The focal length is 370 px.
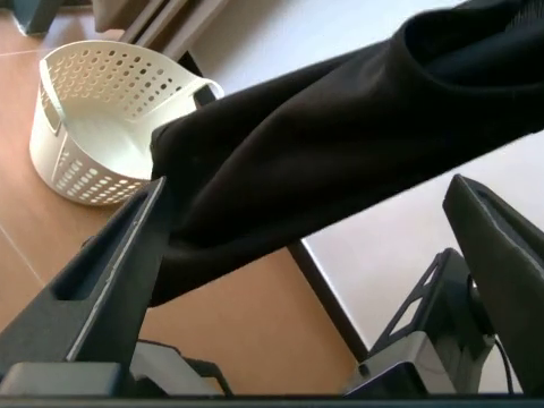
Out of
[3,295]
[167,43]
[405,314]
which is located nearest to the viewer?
[405,314]

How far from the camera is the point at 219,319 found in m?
1.237

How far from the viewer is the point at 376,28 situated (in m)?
1.032

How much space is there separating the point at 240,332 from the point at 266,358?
0.148 metres

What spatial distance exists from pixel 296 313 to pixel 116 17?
123.7 cm

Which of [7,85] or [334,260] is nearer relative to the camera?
[7,85]

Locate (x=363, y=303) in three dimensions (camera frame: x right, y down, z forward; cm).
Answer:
(37.9, 41.2, 150.4)

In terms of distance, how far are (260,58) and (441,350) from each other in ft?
3.644

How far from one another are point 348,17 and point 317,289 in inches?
41.67

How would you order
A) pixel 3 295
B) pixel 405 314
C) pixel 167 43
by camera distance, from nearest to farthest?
pixel 405 314 < pixel 3 295 < pixel 167 43

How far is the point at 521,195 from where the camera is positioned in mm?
1011

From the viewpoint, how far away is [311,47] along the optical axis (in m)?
1.154

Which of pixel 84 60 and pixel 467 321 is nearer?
pixel 467 321

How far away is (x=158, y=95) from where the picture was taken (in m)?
1.106

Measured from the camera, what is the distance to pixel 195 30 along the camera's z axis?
1.133 meters

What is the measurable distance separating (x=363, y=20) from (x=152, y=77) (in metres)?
0.628

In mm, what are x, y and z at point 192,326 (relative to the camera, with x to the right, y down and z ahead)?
(-252, 388, 1160)

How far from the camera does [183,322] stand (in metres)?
1.145

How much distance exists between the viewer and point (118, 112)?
114.4cm

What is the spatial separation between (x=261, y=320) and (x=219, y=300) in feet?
0.649

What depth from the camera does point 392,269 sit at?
1.353 meters

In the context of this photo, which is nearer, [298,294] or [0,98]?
[0,98]

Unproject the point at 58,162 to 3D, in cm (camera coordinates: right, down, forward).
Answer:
(-49.8, -9.7, 86.4)
